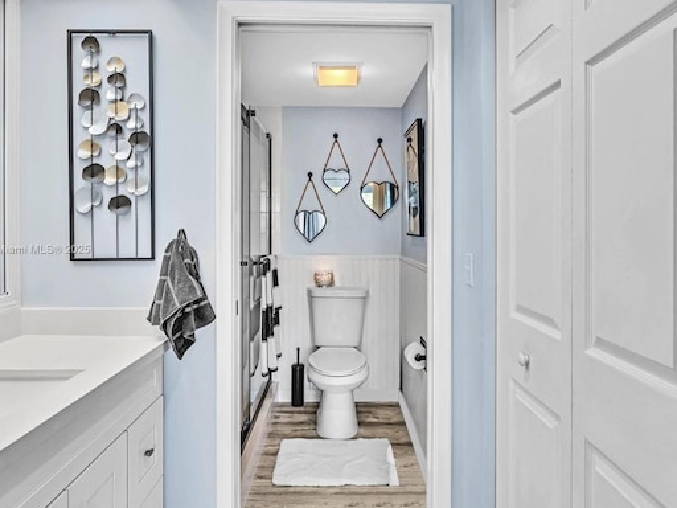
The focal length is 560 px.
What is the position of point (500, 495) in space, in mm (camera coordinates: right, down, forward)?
(521, 775, 1801)

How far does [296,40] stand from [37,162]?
1356 millimetres

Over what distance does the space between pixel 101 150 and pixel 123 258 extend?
416 mm

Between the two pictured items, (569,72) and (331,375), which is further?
(331,375)

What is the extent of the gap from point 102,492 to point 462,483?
4.24ft

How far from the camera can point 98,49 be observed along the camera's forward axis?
2.11 m

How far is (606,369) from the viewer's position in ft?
3.69

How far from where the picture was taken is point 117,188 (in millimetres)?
2118

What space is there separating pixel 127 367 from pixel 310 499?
1421 millimetres

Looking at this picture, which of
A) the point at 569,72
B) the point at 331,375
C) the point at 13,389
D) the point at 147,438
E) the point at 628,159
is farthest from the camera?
the point at 331,375

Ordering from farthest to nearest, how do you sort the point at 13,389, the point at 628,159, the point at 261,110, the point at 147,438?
the point at 261,110
the point at 147,438
the point at 13,389
the point at 628,159

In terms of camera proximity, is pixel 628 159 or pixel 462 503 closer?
pixel 628 159

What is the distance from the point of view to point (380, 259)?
413 centimetres

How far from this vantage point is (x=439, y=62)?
2145mm

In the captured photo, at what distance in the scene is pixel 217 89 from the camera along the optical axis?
2104 millimetres

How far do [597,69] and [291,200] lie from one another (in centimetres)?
311

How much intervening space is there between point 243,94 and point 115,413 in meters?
2.65

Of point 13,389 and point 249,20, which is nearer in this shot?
point 13,389

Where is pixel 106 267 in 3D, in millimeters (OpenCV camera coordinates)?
(-881, 52, 2138)

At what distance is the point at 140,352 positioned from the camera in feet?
6.05

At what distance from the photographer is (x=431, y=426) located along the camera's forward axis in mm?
2201

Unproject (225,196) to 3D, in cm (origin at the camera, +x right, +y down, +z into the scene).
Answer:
(-42, -22, 211)

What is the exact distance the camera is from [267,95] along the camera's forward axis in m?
3.82
